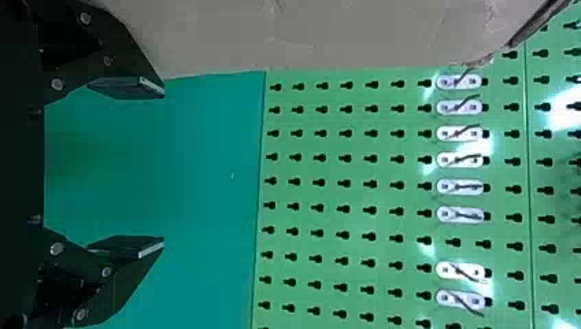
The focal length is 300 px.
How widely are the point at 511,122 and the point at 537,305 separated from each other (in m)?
0.331

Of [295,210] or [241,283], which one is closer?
[241,283]

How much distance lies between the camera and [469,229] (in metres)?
0.553

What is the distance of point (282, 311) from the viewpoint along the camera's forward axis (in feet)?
1.991

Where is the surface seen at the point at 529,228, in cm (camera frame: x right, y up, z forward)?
(43.2, -11.1, 53.2)

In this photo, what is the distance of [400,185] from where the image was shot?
0.603 metres

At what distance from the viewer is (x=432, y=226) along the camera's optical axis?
0.566 meters

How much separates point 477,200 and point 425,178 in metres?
0.101

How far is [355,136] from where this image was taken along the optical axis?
0.613 m

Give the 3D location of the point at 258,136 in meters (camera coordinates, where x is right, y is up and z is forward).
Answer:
(-0.073, 0.066, 0.640)

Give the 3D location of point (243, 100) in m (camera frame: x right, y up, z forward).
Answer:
(-0.094, 0.128, 0.568)

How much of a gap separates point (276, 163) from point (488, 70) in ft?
1.517

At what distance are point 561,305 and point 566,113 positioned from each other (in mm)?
343

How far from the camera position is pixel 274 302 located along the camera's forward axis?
61.3 centimetres

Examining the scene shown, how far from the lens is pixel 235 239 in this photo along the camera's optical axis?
532 millimetres

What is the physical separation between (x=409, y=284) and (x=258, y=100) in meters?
0.479

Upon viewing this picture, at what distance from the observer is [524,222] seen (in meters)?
0.535

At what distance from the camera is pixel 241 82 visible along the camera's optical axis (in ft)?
1.878

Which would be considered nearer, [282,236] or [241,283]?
[241,283]

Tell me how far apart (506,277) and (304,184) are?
409mm
